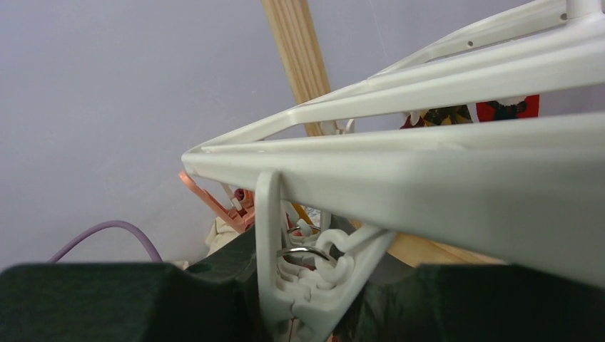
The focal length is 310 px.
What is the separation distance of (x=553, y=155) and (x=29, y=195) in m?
0.719

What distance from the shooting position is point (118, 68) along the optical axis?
21.96 inches

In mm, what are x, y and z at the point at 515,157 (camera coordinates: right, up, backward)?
(35, 3, -50)

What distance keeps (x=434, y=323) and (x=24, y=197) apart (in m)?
0.713

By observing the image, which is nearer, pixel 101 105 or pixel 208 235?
pixel 101 105

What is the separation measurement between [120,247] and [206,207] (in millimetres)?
205

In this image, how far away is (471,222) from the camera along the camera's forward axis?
0.055m

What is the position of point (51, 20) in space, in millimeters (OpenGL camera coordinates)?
(-400, 244, -482)

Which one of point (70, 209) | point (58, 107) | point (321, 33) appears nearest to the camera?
point (58, 107)

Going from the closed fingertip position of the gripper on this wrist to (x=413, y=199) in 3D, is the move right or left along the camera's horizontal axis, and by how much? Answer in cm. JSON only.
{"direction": "right", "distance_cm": 2.3}

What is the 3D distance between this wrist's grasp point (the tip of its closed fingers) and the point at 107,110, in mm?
575

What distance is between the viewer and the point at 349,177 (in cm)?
7.6

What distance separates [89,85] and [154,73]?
0.368 ft

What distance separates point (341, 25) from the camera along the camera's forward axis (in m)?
0.703

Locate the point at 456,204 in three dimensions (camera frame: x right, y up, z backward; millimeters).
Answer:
(28, -5, -57)

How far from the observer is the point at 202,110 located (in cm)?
68.5

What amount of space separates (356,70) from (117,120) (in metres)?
0.539

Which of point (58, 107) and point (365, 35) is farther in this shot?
point (365, 35)

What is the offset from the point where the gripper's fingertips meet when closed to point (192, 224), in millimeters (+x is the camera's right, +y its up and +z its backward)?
(-281, -107, -616)

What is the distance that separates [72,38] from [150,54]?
12.1 centimetres

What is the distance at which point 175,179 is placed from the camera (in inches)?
27.52

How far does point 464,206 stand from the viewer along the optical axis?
0.183 feet

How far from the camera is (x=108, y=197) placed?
62.0 centimetres

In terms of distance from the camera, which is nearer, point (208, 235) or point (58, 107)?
point (58, 107)

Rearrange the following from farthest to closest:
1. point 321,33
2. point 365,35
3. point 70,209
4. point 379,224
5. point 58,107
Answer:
point 321,33, point 365,35, point 70,209, point 58,107, point 379,224

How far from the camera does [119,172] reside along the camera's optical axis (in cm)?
61.8

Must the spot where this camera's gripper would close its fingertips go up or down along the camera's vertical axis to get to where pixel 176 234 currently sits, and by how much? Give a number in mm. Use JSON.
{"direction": "down", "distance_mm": 128}
